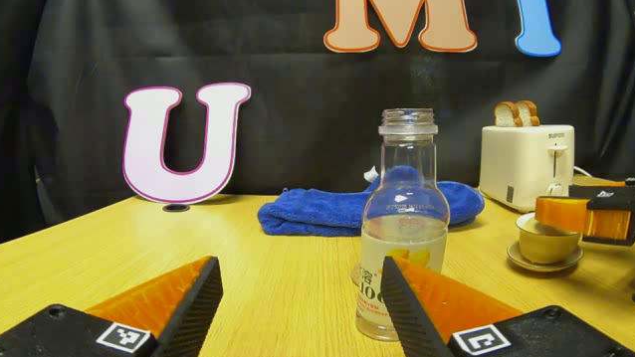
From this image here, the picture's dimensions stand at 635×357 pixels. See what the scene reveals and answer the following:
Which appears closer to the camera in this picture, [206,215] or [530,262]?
[530,262]

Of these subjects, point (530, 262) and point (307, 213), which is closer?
point (530, 262)

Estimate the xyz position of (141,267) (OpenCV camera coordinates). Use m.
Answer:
(-0.197, 0.126, 0.316)

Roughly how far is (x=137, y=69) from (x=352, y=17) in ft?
1.604

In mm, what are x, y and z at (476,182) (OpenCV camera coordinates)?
(369, 24, 682)

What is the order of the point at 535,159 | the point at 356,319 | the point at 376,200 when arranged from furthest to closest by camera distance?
the point at 535,159, the point at 356,319, the point at 376,200

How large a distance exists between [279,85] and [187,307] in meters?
0.590

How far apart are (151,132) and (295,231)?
1.285 ft

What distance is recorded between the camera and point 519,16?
1.893 ft

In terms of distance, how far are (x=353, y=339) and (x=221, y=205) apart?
457mm

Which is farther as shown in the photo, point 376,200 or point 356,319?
point 356,319

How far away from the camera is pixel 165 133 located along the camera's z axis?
633mm

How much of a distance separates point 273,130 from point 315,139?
0.295ft

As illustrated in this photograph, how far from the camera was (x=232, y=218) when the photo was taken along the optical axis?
1.739 ft

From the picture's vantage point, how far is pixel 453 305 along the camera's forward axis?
0.344 ft

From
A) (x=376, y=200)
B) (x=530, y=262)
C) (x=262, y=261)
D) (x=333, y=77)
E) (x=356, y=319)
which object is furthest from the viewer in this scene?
(x=333, y=77)

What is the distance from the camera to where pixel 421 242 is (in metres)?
0.177

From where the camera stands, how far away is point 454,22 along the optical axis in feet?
1.891

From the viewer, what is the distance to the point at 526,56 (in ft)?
1.992

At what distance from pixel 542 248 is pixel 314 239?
11.62 inches

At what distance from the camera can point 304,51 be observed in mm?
600

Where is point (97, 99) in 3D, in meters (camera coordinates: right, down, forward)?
(-0.504, -0.181, 0.580)

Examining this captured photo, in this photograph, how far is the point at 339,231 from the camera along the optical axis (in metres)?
0.448
